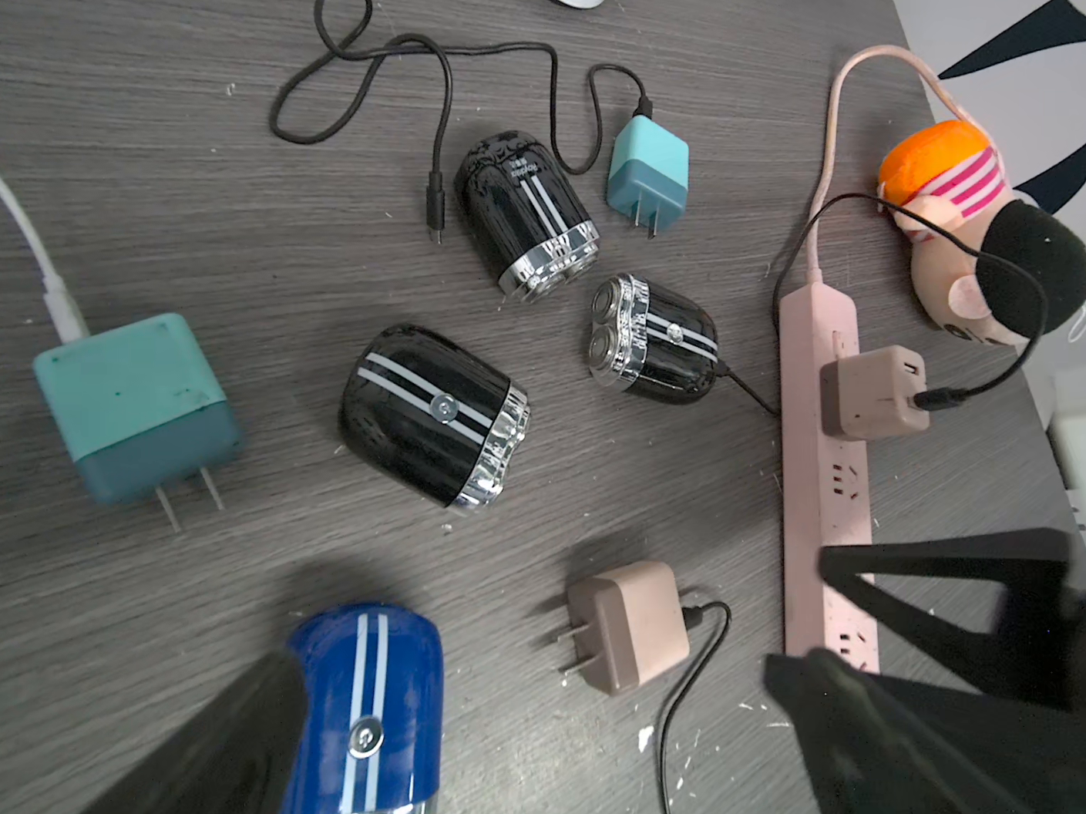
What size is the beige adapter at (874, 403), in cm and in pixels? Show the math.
Real span ≈ 4.5 cm
Opposite edges: (869, 352), (878, 438)
Apparent span = √((878 − 869)² + (438 − 352)²) = 86 px
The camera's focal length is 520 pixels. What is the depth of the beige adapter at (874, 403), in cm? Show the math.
Depth = focal length × real span / apparent span = 520 × 4.5 / 86 = 27.2 cm
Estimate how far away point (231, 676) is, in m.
0.17
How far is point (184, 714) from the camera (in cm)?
16.7
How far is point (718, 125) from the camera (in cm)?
36.5
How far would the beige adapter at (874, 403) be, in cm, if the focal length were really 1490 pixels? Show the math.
Depth = focal length × real span / apparent span = 1490 × 4.5 / 86 = 78.0 cm
